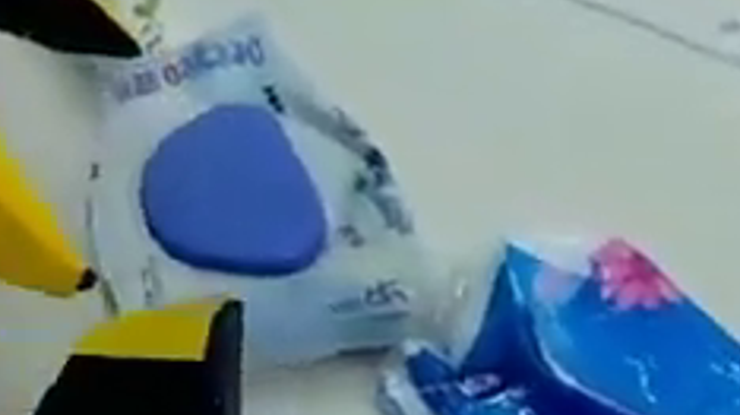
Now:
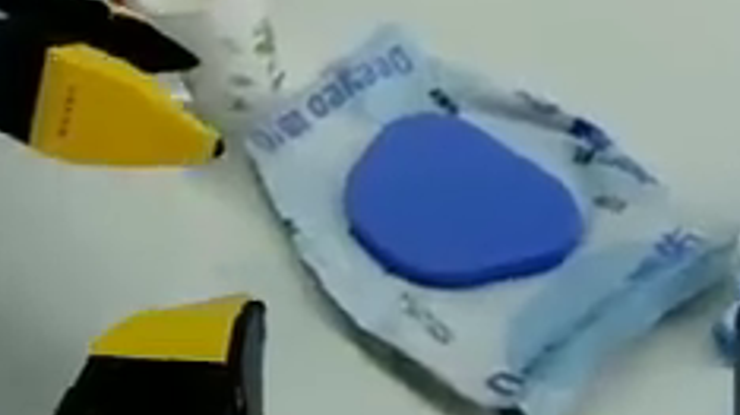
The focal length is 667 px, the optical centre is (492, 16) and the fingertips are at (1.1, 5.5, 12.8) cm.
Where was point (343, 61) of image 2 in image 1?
[205, 38]
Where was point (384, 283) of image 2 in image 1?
[142, 242]
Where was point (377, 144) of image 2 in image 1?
[197, 121]
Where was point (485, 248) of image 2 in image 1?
[230, 241]
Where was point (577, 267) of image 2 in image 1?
[296, 283]
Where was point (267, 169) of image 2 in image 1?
[109, 117]
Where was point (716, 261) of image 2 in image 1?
[404, 323]
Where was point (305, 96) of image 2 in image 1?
[162, 62]
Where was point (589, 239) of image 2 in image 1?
[320, 262]
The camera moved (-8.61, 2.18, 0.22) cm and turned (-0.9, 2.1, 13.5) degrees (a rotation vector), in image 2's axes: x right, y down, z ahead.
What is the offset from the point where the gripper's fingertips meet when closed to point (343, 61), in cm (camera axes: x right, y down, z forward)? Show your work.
Match in image 1: (205, 38)
Lens distortion: too large to triangulate
Depth by eye ≈ 33.1 cm
Right of the camera ≈ -7.6 cm
Down from the camera ≈ 2.3 cm
From the fingertips = (right, down, depth) − fingertips = (-7.6, 2.3, 33.1) − (1.1, 5.5, 12.8) = (-8.7, -3.2, 20.3) cm
Between the fingers? no
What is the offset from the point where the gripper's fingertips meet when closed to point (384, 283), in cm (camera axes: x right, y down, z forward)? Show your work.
Match in image 1: (142, 242)
Lens distortion: too large to triangulate
Depth by eye ≈ 22.5 cm
Right of the camera ≈ -3.9 cm
Down from the camera ≈ 9.6 cm
From the fingertips = (right, down, depth) − fingertips = (-3.9, 9.6, 22.5) − (1.1, 5.5, 12.8) = (-5.0, 4.1, 9.7) cm
Between the fingers? no
